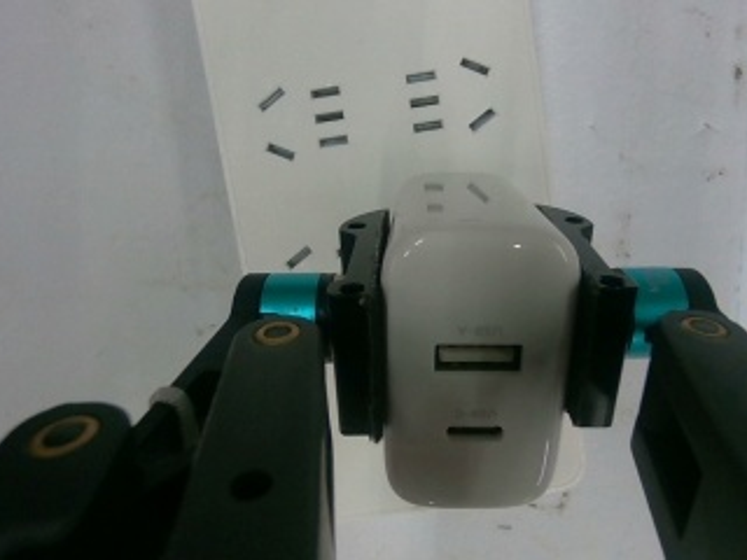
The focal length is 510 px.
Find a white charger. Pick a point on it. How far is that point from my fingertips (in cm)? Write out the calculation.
Where the fingertips would meet: pixel (459, 309), depth ≈ 11.2 cm
White charger: pixel (479, 262), depth ≈ 8.3 cm
Ahead = object depth - fingertip depth = 8.3 - 11.2 = -2.9 cm
Right of the fingertips ≈ 0.1 cm
Down from the fingertips ≈ -0.9 cm
Distance = √(ahead² + right² + down²) = √((-2.9)² + 0.1² + (-0.9)²) = 3.0 cm
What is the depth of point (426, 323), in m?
0.086
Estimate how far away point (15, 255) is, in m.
0.166
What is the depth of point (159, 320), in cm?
16.8
